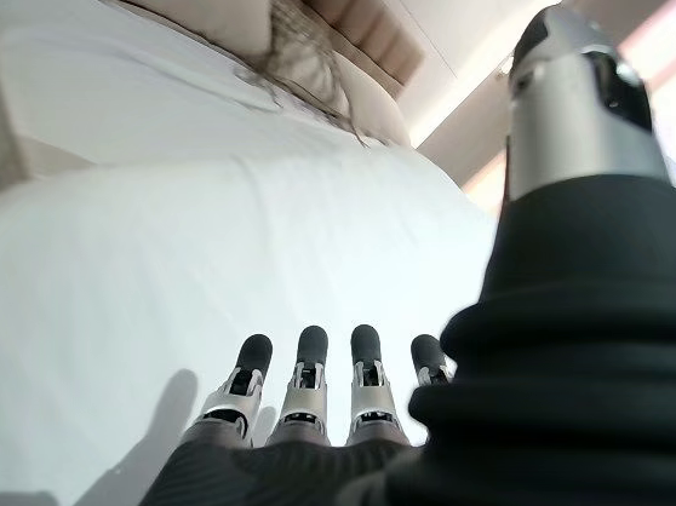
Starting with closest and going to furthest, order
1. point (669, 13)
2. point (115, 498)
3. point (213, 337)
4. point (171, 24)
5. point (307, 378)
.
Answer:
point (307, 378) → point (115, 498) → point (213, 337) → point (171, 24) → point (669, 13)

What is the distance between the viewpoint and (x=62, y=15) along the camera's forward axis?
1.958ft

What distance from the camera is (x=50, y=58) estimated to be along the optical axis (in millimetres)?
514

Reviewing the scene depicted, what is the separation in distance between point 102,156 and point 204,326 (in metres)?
0.303

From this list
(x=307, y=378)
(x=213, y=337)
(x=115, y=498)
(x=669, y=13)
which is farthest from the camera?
(x=669, y=13)

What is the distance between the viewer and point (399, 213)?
716mm

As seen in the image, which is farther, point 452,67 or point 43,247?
point 452,67

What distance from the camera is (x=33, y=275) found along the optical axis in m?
0.257

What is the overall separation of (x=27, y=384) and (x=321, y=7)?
1588mm

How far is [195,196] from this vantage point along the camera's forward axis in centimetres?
38.6

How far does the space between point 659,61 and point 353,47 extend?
185.0 centimetres

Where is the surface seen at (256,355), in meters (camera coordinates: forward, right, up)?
(0.130, -0.028, -0.036)

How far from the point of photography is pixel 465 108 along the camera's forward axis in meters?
2.854

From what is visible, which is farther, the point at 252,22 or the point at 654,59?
the point at 654,59

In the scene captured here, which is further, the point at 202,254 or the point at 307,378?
the point at 202,254

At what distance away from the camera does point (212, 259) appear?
338 millimetres

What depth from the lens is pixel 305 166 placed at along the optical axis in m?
0.598

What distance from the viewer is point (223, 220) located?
0.383m

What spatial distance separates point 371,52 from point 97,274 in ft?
5.866

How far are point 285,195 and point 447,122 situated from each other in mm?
2804

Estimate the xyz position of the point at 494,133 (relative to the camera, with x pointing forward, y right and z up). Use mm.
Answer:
(2811, 1189, 904)

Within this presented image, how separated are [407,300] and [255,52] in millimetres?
908

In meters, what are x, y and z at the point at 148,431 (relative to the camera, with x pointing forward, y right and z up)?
(0.225, -0.112, -0.106)
